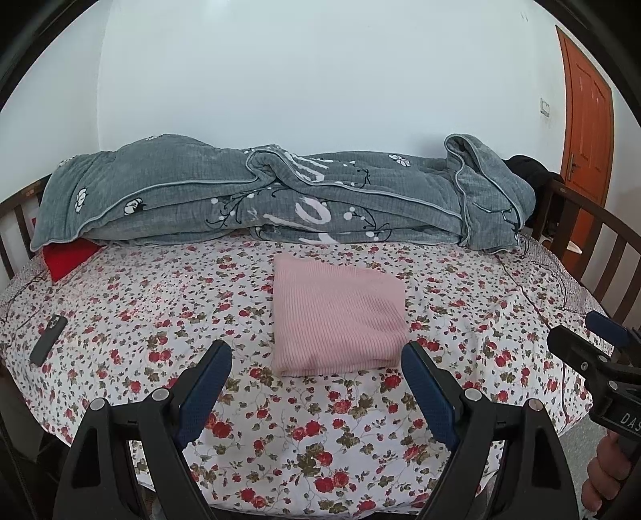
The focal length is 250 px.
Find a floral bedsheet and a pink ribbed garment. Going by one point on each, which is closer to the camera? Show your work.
Floral bedsheet: at (160, 320), depth ≈ 38.6 cm
Pink ribbed garment: at (337, 316), depth ≈ 34.4 cm
Depths: 34.4 < 38.6
Closer to the camera: pink ribbed garment
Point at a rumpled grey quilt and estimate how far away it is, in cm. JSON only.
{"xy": [281, 196], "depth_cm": 60.8}
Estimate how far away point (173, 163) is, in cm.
55.1
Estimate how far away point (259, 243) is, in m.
0.646
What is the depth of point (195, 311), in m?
0.415
